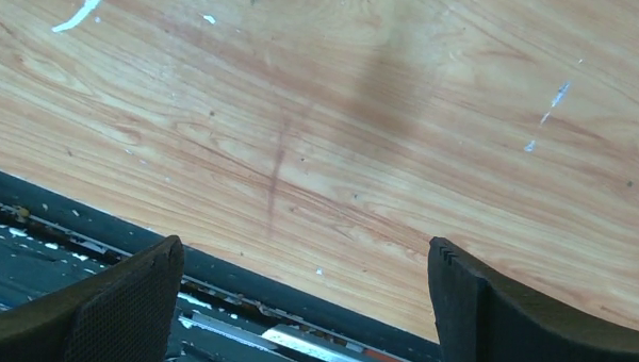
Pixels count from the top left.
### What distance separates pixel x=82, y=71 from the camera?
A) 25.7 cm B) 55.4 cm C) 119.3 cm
A)

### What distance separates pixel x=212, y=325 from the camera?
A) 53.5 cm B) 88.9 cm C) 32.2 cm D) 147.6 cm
C)

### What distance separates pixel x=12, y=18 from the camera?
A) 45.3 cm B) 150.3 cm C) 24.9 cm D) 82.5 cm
C)

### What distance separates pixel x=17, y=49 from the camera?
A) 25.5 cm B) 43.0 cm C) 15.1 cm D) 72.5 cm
A)

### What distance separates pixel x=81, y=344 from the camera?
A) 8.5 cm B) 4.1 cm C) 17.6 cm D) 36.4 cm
A)

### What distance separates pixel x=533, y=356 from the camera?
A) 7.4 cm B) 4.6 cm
A)

